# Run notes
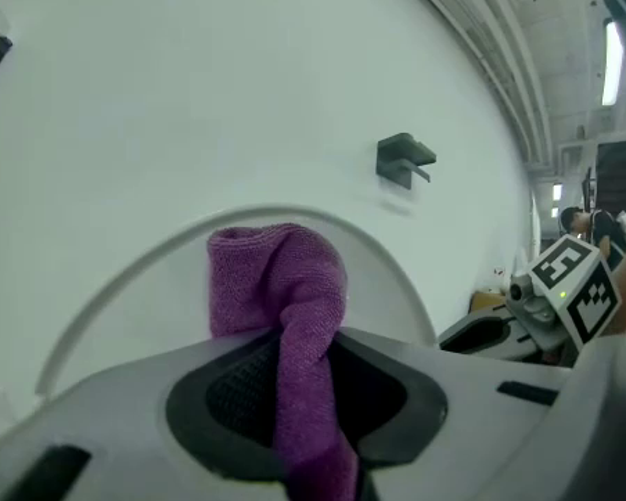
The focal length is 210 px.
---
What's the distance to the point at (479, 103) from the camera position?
The point at (479, 103) sits 112.3cm from the camera.

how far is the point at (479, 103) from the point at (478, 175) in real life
From the point at (478, 175) to the point at (479, 103) it is 73.1cm.

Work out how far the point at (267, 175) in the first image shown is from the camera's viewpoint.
The depth of the point at (267, 175) in the first image shown is 38.0cm.

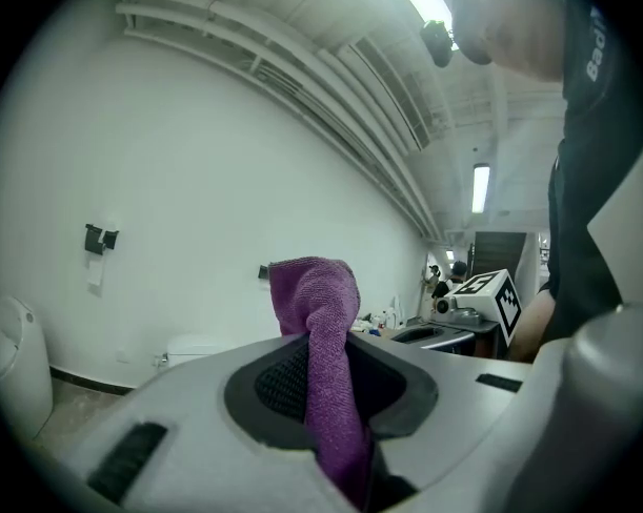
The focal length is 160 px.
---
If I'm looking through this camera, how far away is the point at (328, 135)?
The distance from the camera to the point at (328, 135) comes out to 135.7cm.

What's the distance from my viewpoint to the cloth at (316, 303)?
The distance between the lens and the cloth at (316, 303) is 10.7cm.

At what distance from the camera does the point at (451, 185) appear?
Seen from the camera, the point at (451, 185) lies at a depth of 195.5cm.

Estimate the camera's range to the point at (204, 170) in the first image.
From where the picture was taken, the point at (204, 170) in the first image is about 31.7cm away.

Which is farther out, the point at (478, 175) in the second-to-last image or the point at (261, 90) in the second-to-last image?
Seen from the camera, of the point at (478, 175) in the second-to-last image and the point at (261, 90) in the second-to-last image the further one is the point at (478, 175) in the second-to-last image.

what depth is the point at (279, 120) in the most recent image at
Seen from the camera, the point at (279, 120) in the most recent image lies at a depth of 111.5cm.

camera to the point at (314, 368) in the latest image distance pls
From where the picture was taken, the point at (314, 368) in the latest image is about 8.0cm away.

